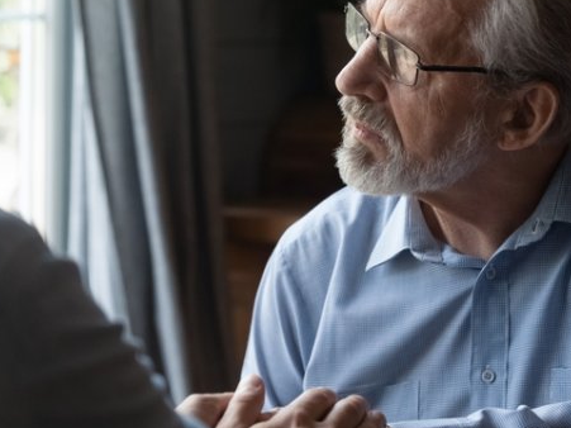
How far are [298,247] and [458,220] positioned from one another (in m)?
0.21

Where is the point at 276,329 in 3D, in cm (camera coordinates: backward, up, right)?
(-194, -14, -1)

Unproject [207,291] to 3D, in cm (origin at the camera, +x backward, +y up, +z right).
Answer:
(-329, -16, -16)

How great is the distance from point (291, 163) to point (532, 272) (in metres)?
1.83

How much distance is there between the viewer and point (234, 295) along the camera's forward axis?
11.2 ft

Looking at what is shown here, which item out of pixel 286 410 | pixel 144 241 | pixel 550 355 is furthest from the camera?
pixel 144 241

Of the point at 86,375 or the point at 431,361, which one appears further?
the point at 431,361

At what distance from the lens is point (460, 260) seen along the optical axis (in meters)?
1.88

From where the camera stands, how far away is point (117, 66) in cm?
311

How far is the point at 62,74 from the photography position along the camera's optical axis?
128 inches

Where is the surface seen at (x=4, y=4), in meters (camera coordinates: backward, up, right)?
(-3.14, 0.41, -0.56)

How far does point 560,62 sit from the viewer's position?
1865mm

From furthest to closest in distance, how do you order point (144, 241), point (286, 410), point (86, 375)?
1. point (144, 241)
2. point (286, 410)
3. point (86, 375)

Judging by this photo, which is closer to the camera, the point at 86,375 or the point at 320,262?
the point at 86,375

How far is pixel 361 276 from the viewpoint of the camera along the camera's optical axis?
6.35ft

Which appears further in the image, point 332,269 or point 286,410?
point 332,269

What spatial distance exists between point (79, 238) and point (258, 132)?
27.6 inches

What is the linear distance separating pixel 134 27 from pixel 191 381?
2.34 ft

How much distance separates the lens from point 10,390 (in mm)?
862

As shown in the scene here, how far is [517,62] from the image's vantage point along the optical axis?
1863 mm

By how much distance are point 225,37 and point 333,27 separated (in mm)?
248

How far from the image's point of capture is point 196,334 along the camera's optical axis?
10.7 feet

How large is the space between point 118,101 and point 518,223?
4.56 ft
